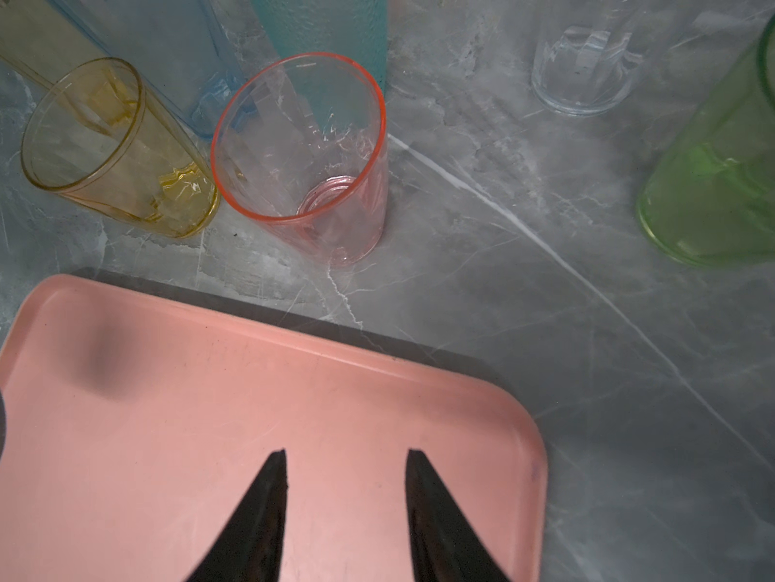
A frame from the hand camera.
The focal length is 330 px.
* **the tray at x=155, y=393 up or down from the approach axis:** Down.
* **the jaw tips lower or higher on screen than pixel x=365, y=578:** Higher.
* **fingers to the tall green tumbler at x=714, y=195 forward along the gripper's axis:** 7 centimeters.
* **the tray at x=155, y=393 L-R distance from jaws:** 13 centimeters to the left.
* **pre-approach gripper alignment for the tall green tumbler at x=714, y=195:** 16 centimeters to the right / 6 centimeters up.
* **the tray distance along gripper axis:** 11 centimeters.
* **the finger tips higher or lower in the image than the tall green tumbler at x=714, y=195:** Lower.
